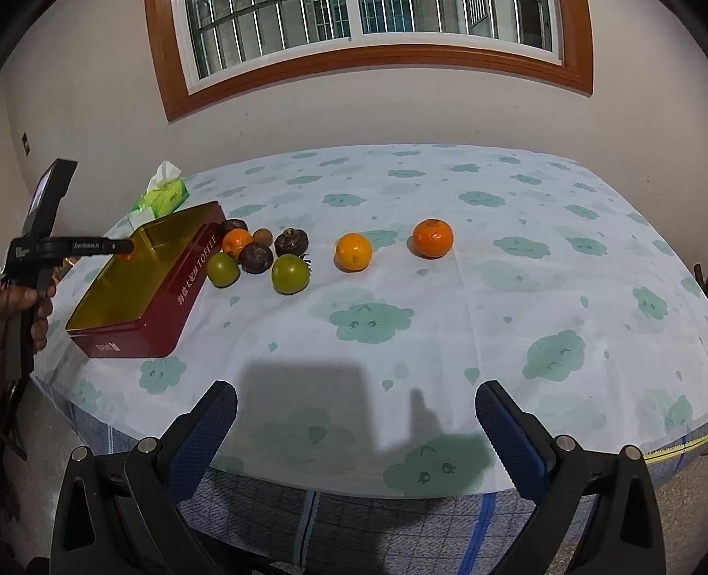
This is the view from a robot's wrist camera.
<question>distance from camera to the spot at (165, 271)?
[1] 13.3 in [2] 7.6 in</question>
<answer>1</answer>
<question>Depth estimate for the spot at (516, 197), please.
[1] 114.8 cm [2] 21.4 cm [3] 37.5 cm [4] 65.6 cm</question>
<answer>3</answer>
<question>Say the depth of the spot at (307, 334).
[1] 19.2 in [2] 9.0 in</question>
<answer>2</answer>
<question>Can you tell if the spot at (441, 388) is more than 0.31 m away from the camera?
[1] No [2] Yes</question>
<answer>1</answer>
